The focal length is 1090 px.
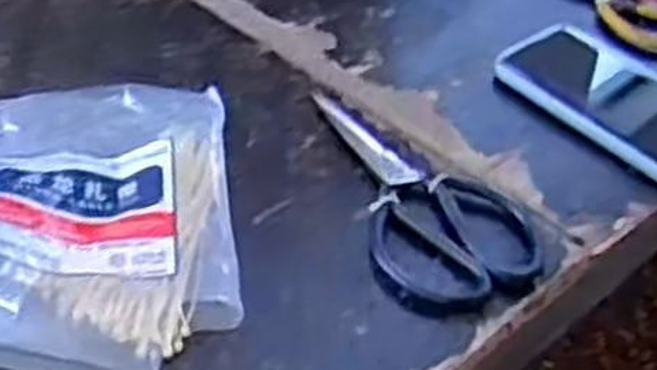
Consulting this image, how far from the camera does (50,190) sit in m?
0.636

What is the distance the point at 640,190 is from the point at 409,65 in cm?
18.3

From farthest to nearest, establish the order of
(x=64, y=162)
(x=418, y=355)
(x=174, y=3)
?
(x=174, y=3)
(x=64, y=162)
(x=418, y=355)

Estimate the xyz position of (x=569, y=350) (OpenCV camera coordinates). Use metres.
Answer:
(0.284, 0.196, 1.306)

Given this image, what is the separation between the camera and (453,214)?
657 mm

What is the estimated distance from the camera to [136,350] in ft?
1.885

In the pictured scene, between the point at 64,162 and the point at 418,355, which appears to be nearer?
the point at 418,355

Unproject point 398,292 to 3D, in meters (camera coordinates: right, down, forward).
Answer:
(0.039, 0.061, 0.617)

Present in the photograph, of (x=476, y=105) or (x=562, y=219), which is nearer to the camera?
(x=562, y=219)

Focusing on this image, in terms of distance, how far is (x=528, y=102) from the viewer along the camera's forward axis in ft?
2.469

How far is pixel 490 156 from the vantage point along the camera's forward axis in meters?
0.702

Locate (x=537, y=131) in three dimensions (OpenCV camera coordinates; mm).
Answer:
(137, -35, 730)

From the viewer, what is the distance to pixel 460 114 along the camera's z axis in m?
0.736

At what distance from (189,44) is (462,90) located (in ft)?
0.650

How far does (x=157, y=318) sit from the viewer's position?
0.587m

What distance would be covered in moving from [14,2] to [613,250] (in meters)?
0.476

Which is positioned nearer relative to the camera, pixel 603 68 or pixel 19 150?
pixel 19 150

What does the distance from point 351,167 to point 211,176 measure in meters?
0.090

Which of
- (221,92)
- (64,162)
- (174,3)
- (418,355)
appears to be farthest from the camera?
(174,3)

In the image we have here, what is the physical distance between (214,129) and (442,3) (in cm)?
23.7

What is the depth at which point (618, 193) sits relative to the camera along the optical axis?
0.680m

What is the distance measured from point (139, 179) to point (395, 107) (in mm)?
186

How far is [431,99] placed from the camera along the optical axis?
743 mm
